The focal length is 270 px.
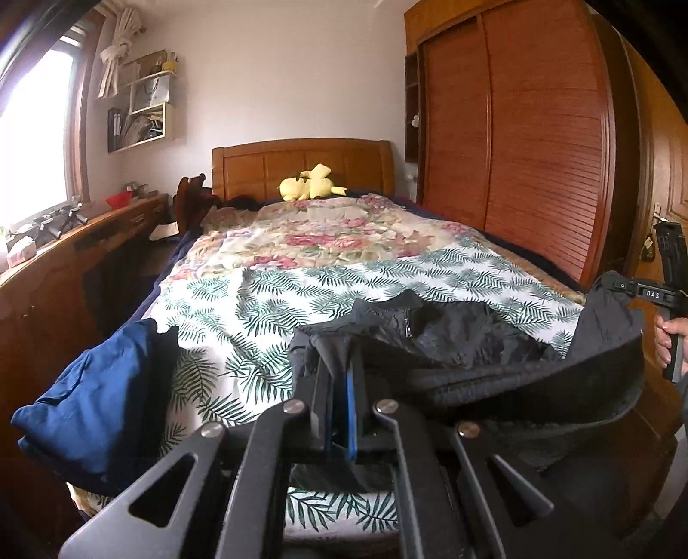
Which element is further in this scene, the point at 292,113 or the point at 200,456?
the point at 292,113

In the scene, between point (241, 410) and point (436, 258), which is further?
point (436, 258)

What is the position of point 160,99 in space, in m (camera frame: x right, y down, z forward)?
(-1.337, -1.377, 1.233)

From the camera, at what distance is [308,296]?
0.715 metres

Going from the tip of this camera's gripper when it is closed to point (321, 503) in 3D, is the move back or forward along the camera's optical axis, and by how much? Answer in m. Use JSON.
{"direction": "forward", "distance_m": 0.100}

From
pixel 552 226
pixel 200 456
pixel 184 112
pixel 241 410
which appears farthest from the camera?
pixel 184 112

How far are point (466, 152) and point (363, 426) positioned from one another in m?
1.640

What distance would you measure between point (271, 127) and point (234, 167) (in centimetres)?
43.7

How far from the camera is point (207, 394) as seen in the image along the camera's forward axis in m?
0.372

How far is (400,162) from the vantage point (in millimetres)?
2124

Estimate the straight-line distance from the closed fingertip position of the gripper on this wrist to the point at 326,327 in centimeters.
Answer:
44.6

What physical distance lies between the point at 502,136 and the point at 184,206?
1.664 meters

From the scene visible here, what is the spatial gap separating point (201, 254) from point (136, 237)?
717mm

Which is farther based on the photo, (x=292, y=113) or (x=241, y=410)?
(x=292, y=113)

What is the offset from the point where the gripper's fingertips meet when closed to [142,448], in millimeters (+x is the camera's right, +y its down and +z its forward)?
(-277, 192, 105)

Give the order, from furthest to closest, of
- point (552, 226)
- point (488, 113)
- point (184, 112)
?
point (184, 112) → point (488, 113) → point (552, 226)

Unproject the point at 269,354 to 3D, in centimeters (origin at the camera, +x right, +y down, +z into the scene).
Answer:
(-14.1, 13.4, 49.4)

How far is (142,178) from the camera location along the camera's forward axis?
160.9cm

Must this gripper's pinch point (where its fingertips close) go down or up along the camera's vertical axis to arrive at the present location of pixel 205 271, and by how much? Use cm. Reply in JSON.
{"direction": "up", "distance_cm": 8.4}

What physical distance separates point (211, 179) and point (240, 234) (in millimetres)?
912

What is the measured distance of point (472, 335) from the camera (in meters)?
0.513

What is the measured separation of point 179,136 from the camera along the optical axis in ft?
5.148

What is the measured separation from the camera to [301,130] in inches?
72.00

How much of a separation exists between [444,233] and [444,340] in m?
0.725

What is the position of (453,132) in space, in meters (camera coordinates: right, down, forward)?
(0.707, -0.964, 1.350)

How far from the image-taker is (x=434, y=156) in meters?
1.611

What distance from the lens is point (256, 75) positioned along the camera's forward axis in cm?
151.4
